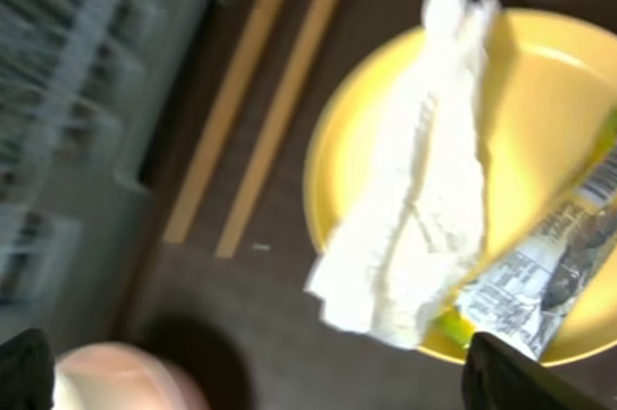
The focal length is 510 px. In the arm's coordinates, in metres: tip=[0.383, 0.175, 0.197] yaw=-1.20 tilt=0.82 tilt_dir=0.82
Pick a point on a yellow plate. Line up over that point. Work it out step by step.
Yellow plate: pixel (556, 82)
Spot straight below the gripper: (414, 354)
Gap right in the image ≈ 0.085 m
Gap up in the image ≈ 0.135 m
Image right, in the arm's axes = (cos(yaw), sin(yaw)) = (cos(-1.20), sin(-1.20)) = (0.362, -0.932)
Image up, in the arm's axes = (-sin(yaw), cos(yaw)) = (0.932, 0.362)
Move = gap right · image right + gap up · image up = 0.085 · (0.362, -0.932) + 0.135 · (0.932, 0.362) = (0.157, -0.030) m
Goal = tip + move = (0.383, 0.175) + (0.157, -0.030) = (0.540, 0.145) m
Distance to move = √(0.157² + (-0.030)²) = 0.160 m
Lined up before moving (within 0.02 m)? 0.160 ≥ 0.02, so no
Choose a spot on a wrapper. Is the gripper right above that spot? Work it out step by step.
Wrapper: pixel (572, 231)
Spot straight below the gripper: (414, 354)
Gap right in the image ≈ 0.078 m
Gap up in the image ≈ 0.054 m
Image right, in the arm's axes = (cos(yaw), sin(yaw)) = (cos(-1.20), sin(-1.20)) = (0.362, -0.932)
Image up, in the arm's axes = (-sin(yaw), cos(yaw)) = (0.932, 0.362)
Move = gap right · image right + gap up · image up = 0.078 · (0.362, -0.932) + 0.054 · (0.932, 0.362) = (0.079, -0.053) m
Goal = tip + move = (0.383, 0.175) + (0.079, -0.053) = (0.462, 0.122) m
Distance to move = √(0.079² + (-0.053)²) = 0.095 m
Lined up (within 0.02 m)? 0.095 ≥ 0.02, so no
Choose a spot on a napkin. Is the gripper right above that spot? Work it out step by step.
Napkin: pixel (414, 208)
Spot straight below the gripper: (414, 354)
Gap right in the image ≈ 0.009 m
Gap up in the image ≈ 0.076 m
Image right, in the arm's axes = (cos(yaw), sin(yaw)) = (cos(-1.20), sin(-1.20)) = (0.362, -0.932)
Image up, in the arm's axes = (-sin(yaw), cos(yaw)) = (0.932, 0.362)
Move = gap right · image right + gap up · image up = 0.009 · (0.362, -0.932) + 0.076 · (0.932, 0.362) = (0.074, 0.019) m
Goal = tip + move = (0.383, 0.175) + (0.074, 0.019) = (0.457, 0.194) m
Distance to move = √(0.074² + 0.019²) = 0.076 m
Lined up (within 0.02 m)? 0.076 ≥ 0.02, so no
